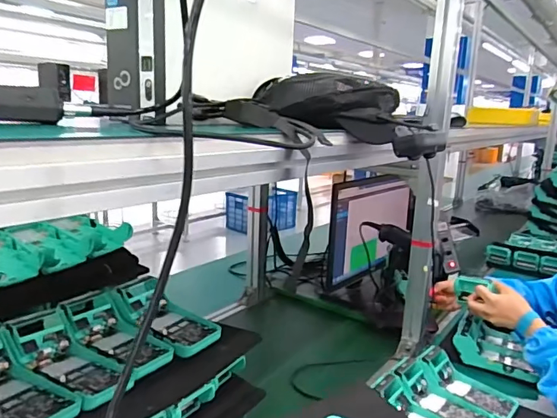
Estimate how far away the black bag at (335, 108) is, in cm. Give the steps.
Edge pixels: (256, 90), (395, 132)
Real size ≈ 22.2 cm
Size in pixels = √((395 − 256)² + (132 − 90)²) = 145 px
Focal length ≈ 470 px
Distance from the camera = focal length × real size / size in pixels = 470 × 22.2 / 145 = 72.0 cm
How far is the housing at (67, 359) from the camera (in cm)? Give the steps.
Edge pixels: (19, 318), (108, 402)
Real size ≈ 15.1 cm
Size in pixels = √((108 − 19)² + (402 − 318)²) = 122 px
Distance from the camera = focal length × real size / size in pixels = 470 × 15.1 / 122 = 58.2 cm
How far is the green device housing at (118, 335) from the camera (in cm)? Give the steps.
Edge pixels: (72, 299), (154, 371)
Real size ≈ 15.1 cm
Size in pixels = √((154 − 72)² + (371 − 299)²) = 109 px
Distance from the camera = focal length × real size / size in pixels = 470 × 15.1 / 109 = 65.1 cm
